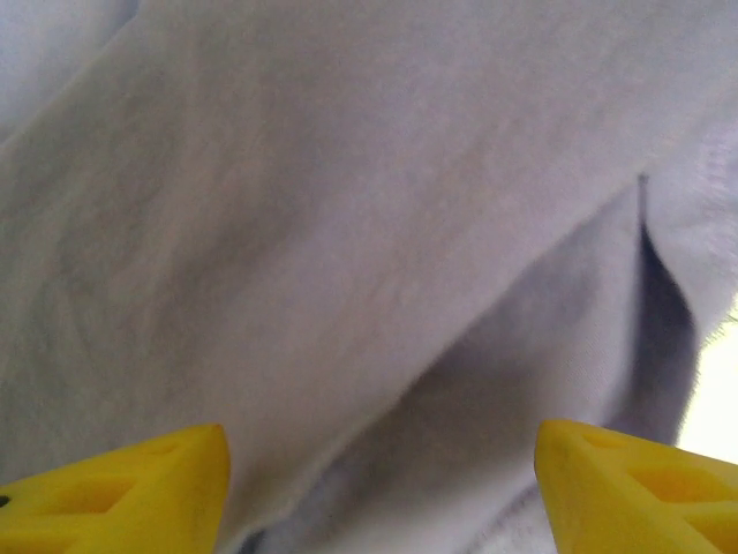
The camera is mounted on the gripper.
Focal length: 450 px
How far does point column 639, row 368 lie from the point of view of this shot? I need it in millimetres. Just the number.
112
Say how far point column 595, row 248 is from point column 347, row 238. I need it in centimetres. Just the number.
6.2
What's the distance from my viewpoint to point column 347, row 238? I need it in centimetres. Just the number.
11.2
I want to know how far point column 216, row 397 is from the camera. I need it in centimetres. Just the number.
11.5
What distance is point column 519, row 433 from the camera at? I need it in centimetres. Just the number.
11.3
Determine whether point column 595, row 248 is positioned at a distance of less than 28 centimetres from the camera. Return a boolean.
True
